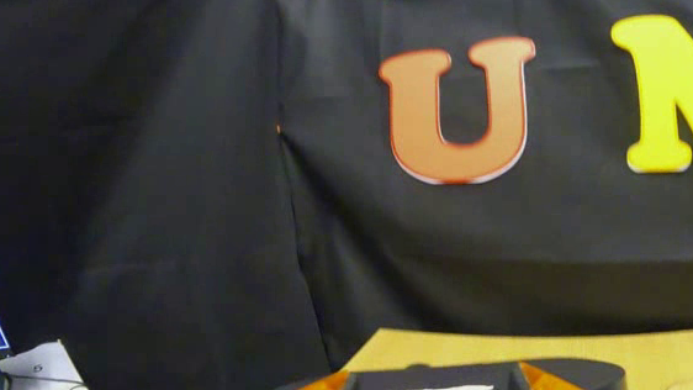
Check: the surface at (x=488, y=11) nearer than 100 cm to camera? yep
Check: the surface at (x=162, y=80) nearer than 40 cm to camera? nope
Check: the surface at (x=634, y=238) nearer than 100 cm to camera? yep
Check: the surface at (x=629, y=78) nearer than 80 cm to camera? yep
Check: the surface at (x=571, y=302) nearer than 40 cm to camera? nope
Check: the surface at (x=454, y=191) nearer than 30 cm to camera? nope
